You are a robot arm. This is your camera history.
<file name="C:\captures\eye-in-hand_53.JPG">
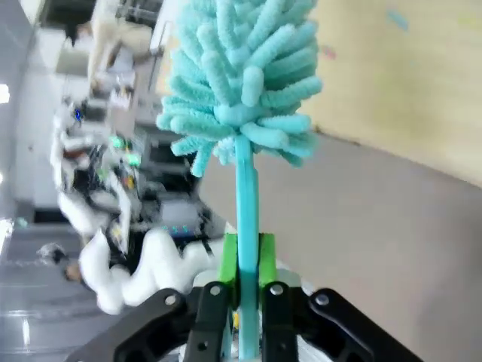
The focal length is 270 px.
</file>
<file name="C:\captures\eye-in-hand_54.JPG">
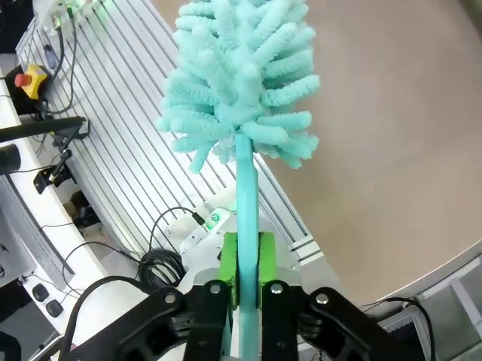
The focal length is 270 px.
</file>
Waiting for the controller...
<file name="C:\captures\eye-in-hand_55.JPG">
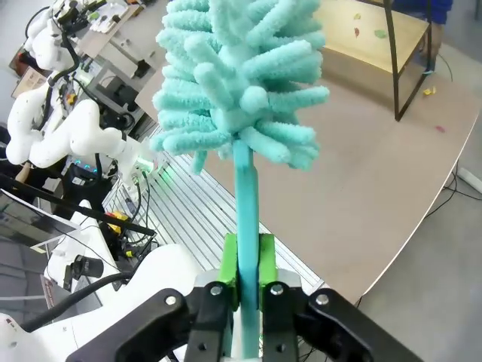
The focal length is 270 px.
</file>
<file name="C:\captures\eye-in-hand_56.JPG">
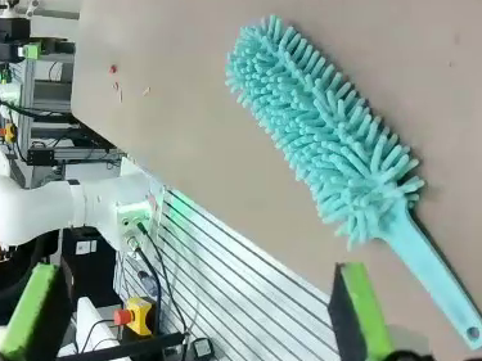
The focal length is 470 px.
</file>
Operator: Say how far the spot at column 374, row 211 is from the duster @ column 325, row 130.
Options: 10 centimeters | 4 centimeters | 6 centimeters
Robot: 10 centimeters
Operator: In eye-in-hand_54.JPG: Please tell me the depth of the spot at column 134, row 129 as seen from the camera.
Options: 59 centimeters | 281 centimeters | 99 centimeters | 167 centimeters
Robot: 59 centimeters
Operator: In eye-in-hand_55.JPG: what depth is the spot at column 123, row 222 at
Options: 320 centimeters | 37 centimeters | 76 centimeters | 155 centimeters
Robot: 76 centimeters
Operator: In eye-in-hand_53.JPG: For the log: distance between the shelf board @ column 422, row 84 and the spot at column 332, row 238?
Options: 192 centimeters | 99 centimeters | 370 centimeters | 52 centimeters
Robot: 52 centimeters
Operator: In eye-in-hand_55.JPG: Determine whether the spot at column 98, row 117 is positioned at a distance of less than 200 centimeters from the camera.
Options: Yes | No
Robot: Yes
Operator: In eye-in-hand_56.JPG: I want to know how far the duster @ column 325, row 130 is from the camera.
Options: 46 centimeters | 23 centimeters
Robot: 46 centimeters
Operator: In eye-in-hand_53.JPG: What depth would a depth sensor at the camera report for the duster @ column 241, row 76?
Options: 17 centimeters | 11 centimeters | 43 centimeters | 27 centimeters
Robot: 11 centimeters
